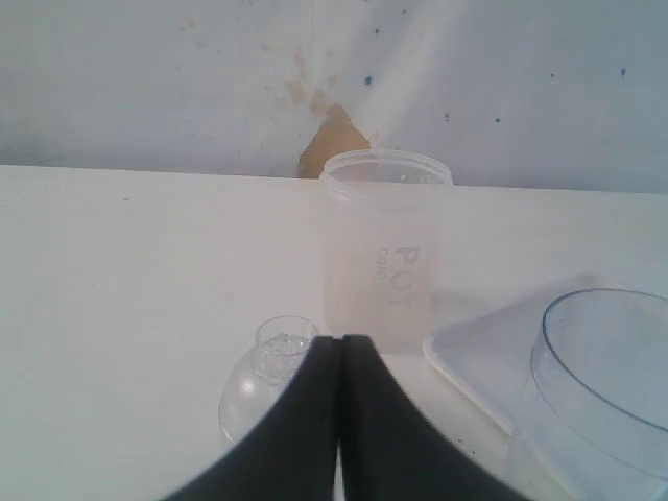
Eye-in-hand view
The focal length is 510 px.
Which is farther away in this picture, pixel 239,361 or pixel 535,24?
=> pixel 535,24
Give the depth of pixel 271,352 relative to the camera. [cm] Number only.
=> 37
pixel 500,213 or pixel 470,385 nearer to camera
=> pixel 470,385
